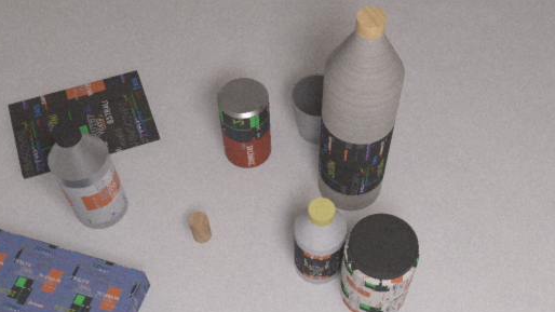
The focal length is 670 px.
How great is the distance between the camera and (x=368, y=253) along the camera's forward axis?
2.377 ft

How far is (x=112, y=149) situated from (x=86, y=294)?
0.764 feet

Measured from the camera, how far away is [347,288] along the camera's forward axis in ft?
2.571

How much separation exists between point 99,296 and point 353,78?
0.390 m

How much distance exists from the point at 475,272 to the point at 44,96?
66.0 centimetres

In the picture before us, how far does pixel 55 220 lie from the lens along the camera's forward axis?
2.967ft

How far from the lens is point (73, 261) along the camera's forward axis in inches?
32.43

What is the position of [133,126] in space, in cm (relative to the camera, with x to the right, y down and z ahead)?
(-20.5, -4.1, 97.7)

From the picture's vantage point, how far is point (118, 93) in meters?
1.013

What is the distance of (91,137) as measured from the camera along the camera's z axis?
81.1 cm

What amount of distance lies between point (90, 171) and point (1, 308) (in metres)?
0.188

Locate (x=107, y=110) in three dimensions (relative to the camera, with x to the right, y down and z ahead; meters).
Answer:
(-0.245, -0.065, 0.995)

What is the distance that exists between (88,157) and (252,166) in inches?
9.20

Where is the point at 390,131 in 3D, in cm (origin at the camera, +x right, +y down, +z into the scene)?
(13.2, -2.9, 78.4)

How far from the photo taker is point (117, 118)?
3.237ft

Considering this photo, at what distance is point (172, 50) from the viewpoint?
1073 mm

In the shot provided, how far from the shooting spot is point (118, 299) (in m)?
0.795
